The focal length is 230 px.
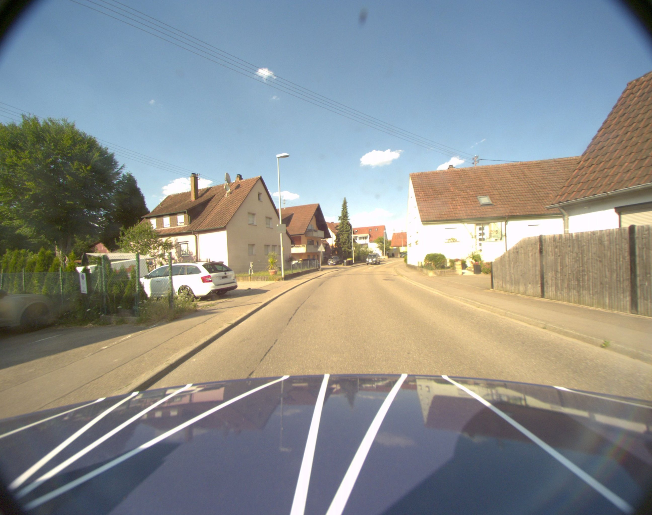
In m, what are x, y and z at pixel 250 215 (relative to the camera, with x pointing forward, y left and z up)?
(21.27, 7.13, 4.18)

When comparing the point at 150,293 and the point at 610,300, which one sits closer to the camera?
the point at 610,300

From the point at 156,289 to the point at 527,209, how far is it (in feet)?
82.2

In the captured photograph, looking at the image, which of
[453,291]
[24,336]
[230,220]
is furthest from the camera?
[230,220]

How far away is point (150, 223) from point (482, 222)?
98.6 ft

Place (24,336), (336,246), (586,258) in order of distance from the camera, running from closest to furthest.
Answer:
(586,258), (24,336), (336,246)

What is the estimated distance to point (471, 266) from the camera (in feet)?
58.9

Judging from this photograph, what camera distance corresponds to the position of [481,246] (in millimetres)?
17805

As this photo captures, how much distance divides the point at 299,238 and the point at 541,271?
3355 cm

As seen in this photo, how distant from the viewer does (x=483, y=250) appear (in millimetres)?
17685

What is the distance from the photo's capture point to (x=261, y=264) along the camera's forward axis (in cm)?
2213

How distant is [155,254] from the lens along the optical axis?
58.9ft

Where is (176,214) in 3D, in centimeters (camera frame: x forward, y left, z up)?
(2073, 1367, 408)

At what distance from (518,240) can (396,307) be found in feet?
54.8

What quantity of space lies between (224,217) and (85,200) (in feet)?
64.1

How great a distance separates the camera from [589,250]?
17.8 feet

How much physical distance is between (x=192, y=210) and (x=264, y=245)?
7.88m

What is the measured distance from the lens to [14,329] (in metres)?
5.76

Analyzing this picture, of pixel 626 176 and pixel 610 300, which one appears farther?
pixel 626 176

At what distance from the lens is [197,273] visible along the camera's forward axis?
7.97m

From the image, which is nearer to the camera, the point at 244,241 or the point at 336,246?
the point at 244,241

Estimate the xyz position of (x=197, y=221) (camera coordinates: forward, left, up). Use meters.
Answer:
(20.25, 11.49, 3.39)

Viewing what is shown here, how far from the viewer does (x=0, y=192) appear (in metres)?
21.3
